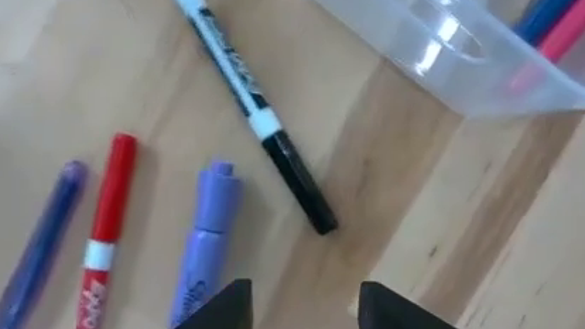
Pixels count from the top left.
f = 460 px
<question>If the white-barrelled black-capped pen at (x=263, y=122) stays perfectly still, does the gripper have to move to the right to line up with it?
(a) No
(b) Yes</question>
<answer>a</answer>
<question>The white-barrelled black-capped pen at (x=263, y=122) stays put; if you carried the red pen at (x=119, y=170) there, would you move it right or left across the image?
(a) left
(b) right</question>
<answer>b</answer>
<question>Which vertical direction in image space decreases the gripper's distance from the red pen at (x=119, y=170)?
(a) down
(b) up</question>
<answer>b</answer>
